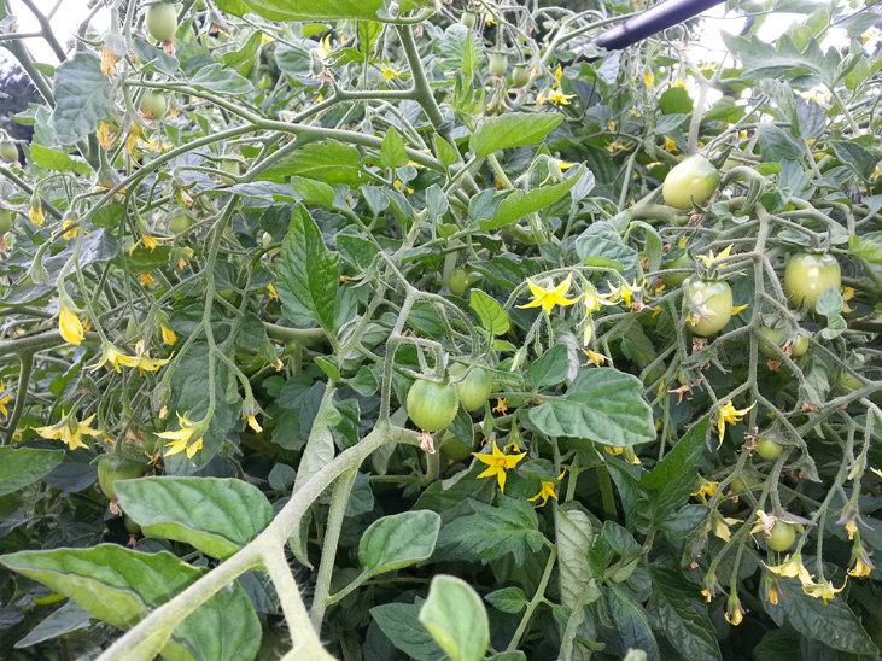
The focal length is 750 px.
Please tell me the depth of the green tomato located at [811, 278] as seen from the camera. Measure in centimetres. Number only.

30.4

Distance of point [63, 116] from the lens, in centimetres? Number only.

26.1

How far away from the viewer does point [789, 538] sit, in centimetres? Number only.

29.9

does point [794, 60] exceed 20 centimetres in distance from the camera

yes

